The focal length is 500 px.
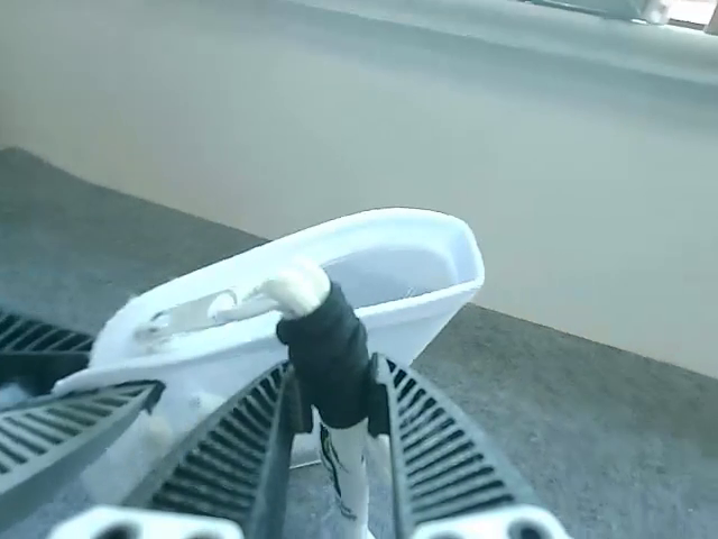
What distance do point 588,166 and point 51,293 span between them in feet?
1.579

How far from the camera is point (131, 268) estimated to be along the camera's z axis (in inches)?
19.79

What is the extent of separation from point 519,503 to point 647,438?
0.381 metres

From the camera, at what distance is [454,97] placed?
438 mm

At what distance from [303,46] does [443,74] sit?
132 millimetres

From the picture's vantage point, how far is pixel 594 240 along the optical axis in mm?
455

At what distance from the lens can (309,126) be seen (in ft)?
1.631

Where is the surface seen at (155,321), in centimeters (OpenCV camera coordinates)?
(-6.2, 1.5, 14.6)

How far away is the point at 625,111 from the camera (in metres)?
0.402

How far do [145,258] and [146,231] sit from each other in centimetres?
6.3

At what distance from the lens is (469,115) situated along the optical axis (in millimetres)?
441

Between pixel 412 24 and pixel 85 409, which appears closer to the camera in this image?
pixel 85 409

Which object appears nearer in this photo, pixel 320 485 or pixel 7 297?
pixel 320 485

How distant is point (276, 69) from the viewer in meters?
0.482

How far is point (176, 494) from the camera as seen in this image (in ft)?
0.277

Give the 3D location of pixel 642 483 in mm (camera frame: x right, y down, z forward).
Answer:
(189, 149, 354)

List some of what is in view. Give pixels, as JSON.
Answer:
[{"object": "pouch", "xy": [393, 270]}]

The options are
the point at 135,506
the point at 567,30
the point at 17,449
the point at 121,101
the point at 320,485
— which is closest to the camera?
the point at 135,506
